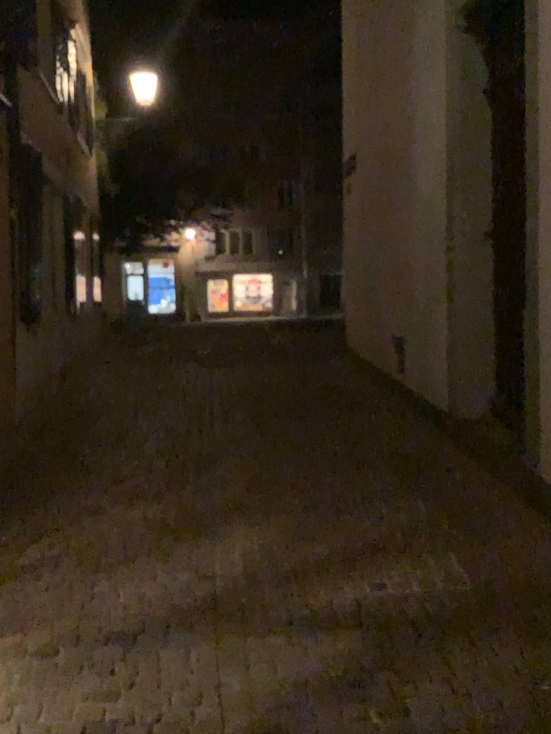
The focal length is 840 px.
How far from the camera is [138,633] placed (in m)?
3.16

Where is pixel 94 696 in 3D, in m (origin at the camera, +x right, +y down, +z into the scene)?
(-0.58, 1.04, 2.72)

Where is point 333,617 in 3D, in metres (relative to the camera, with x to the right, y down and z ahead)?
(0.22, 0.95, 3.29)

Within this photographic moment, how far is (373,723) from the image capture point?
2.57 m

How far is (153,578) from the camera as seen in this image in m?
3.66

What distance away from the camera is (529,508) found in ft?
14.4

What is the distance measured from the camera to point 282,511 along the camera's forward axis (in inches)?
178

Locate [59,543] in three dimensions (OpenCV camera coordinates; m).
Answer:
(-1.03, 0.84, 4.03)

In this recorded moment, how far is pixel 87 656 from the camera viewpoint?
117 inches

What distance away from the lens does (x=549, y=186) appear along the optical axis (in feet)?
13.9

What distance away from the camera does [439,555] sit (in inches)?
152

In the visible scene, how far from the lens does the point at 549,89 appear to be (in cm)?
409

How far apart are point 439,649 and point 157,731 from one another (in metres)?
1.03
